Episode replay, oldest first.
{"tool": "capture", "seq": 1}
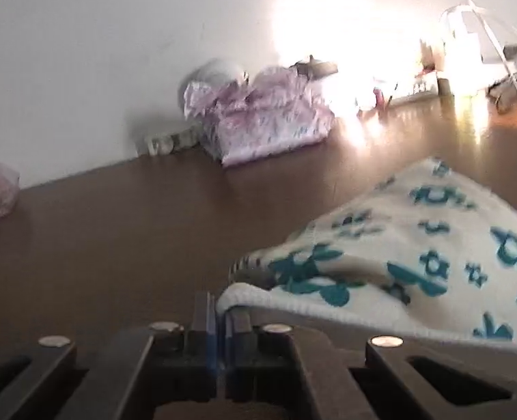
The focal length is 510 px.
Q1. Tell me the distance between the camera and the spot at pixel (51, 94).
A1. ~84 centimetres.

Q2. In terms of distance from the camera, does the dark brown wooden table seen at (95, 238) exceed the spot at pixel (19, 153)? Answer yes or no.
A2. No.

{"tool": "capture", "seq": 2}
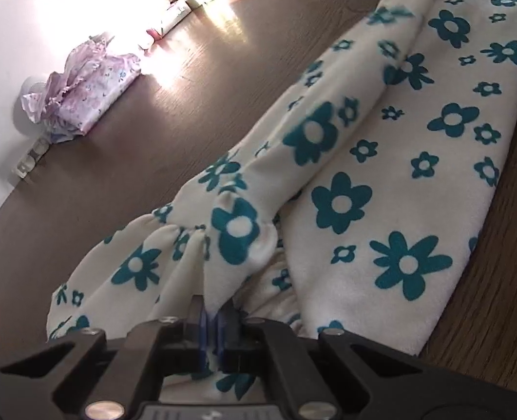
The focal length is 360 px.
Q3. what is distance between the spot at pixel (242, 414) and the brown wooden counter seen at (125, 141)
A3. ~39 centimetres.

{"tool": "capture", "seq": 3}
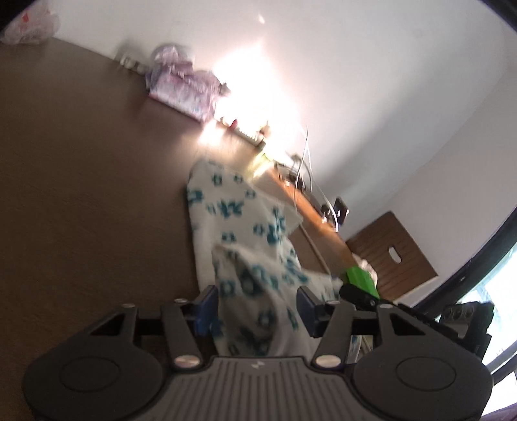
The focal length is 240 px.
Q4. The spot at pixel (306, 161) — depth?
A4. ~97 centimetres.

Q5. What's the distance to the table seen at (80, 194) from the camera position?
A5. ~17 centimetres.

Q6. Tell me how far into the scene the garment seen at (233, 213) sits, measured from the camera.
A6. ~28 centimetres.

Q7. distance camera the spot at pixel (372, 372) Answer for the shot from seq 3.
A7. ~5 centimetres.

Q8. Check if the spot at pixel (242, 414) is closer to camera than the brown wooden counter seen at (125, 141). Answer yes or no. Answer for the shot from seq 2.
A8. Yes.

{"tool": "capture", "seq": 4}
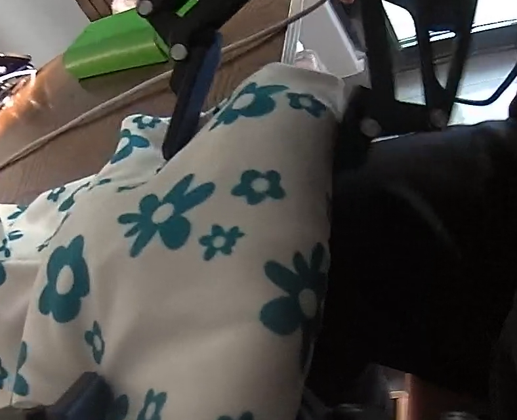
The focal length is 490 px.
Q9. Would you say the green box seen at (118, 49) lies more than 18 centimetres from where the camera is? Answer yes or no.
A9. Yes.

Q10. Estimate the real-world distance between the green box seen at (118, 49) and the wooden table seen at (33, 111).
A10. ~17 centimetres.

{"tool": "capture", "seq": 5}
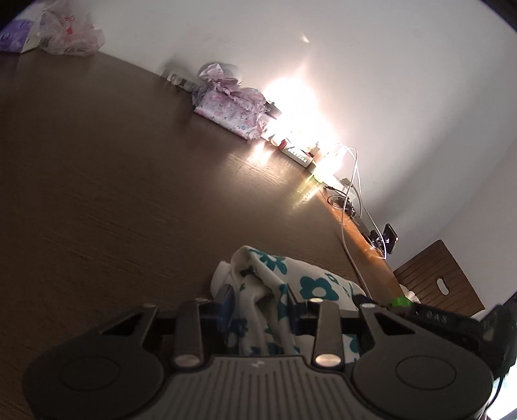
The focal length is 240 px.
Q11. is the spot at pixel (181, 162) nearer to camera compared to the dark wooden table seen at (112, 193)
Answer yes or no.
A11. No.

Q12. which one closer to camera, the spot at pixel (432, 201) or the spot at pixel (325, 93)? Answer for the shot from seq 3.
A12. The spot at pixel (325, 93).

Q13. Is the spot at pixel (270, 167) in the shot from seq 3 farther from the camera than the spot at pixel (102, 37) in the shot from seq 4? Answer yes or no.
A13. Yes.

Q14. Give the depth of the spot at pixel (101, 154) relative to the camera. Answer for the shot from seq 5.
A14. ~21 centimetres.

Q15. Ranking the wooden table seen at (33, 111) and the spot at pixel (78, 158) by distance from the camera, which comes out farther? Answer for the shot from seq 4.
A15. The wooden table seen at (33, 111).

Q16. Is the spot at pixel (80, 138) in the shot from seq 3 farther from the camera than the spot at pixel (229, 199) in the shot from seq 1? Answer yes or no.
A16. No.

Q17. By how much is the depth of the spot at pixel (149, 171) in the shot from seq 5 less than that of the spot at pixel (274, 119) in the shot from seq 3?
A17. 54 centimetres.

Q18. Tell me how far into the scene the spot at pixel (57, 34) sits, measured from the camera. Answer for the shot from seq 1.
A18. ~81 centimetres.

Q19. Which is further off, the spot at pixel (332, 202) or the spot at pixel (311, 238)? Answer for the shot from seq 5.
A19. The spot at pixel (332, 202).

